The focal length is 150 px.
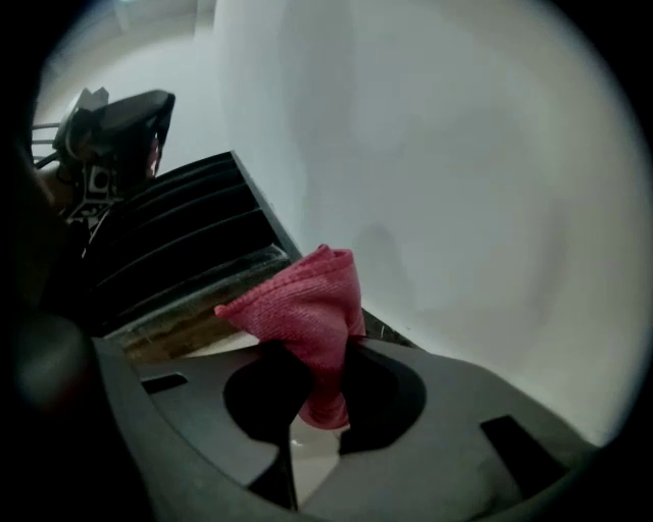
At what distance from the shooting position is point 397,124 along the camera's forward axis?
0.357 ft

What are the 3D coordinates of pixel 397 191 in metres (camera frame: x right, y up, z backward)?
(0.072, 0.067, -0.143)

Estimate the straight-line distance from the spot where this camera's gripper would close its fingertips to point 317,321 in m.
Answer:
0.030

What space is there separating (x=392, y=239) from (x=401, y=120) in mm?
124

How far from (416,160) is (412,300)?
152mm

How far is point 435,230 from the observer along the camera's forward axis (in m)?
0.126

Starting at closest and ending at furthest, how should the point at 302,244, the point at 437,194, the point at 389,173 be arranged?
the point at 437,194 < the point at 389,173 < the point at 302,244

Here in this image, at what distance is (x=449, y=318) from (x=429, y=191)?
12.9 centimetres

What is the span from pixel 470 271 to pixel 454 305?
0.130 ft

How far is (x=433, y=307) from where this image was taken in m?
0.147

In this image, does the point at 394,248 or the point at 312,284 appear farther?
the point at 394,248

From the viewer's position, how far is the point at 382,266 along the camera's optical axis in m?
0.202

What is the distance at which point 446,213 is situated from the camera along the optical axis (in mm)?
111

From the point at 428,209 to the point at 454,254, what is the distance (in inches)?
1.87

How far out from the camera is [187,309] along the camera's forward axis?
0.347 meters

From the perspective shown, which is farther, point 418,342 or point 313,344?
point 418,342

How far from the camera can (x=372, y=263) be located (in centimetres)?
21.6

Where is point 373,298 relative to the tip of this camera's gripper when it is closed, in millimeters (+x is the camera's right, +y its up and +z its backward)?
(80, -12, -126)

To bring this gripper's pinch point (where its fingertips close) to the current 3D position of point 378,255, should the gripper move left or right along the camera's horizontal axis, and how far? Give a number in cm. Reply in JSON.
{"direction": "right", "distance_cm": 7.6}

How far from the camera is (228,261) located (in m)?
0.585

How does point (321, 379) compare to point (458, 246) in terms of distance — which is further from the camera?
point (458, 246)

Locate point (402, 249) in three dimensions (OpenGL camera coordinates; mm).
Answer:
(86, 8, -167)

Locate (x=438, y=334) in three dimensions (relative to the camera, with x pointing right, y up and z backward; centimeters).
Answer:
(12.8, -9.0, -14.4)

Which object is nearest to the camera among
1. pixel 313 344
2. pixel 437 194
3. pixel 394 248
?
pixel 313 344

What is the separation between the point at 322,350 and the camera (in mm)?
82

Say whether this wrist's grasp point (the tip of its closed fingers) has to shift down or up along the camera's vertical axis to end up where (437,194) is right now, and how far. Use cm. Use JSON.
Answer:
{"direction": "up", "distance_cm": 10.7}

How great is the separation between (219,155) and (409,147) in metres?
1.561
